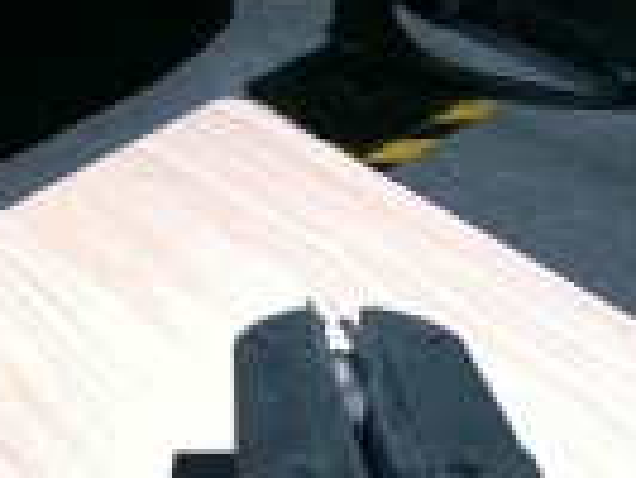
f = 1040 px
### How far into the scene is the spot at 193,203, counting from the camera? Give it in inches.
roughly 26.9 inches

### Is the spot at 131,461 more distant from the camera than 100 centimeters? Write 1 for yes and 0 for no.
0

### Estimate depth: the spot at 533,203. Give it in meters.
roughly 1.660 meters

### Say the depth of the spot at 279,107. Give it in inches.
roughly 70.3 inches

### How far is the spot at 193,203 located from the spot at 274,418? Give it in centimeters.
roughly 60.5 centimeters

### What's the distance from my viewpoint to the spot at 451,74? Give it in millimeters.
roughly 1849 millimeters

